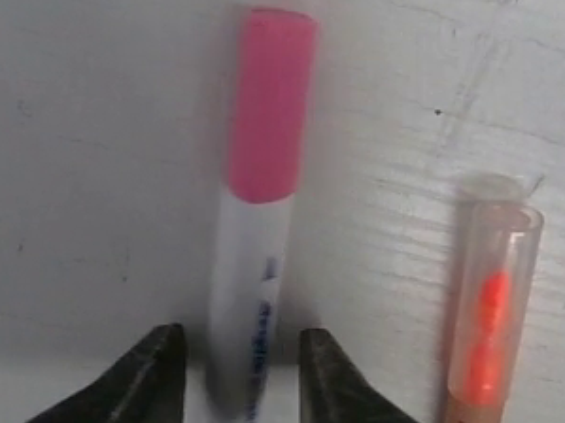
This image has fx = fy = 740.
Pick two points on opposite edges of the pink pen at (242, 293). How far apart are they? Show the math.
Physical span ≈ 1.2 cm
Edges: (212, 290), (275, 298)
Span in pixels = √((275 − 212)² + (298 − 290)²) = 64 px
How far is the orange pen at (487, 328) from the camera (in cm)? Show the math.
Physical span ≈ 1.3 cm
Edges: (456, 323), (521, 335)
Span in pixels = √((521 − 456)² + (335 − 323)²) = 66 px
Depth = focal length × physical span ÷ span in pixels = 740 × 1.3 ÷ 66 = 14.6 cm
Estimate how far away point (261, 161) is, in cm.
12.6
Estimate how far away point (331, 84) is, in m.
0.128
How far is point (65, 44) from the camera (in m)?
0.125
